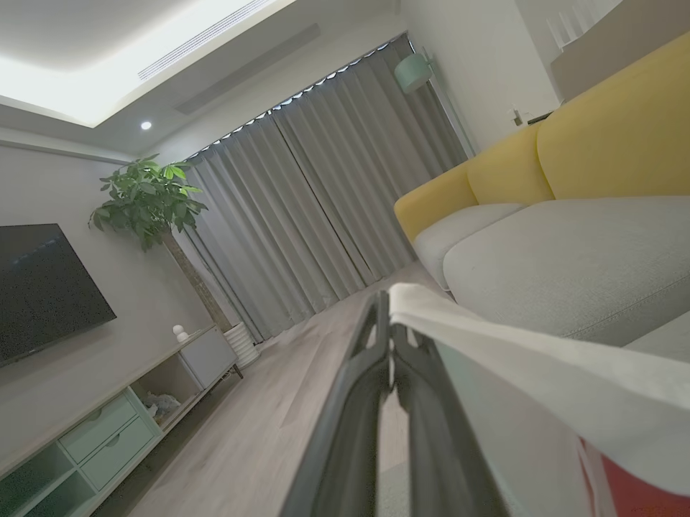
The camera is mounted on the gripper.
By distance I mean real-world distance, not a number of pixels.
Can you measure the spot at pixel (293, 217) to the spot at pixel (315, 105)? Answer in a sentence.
Going straight from the spot at pixel (293, 217) to the spot at pixel (315, 105) covers 113.2 centimeters.
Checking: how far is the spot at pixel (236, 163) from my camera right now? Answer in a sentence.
The depth of the spot at pixel (236, 163) is 377.0 centimeters.
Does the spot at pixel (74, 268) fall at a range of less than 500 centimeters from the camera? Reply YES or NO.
YES
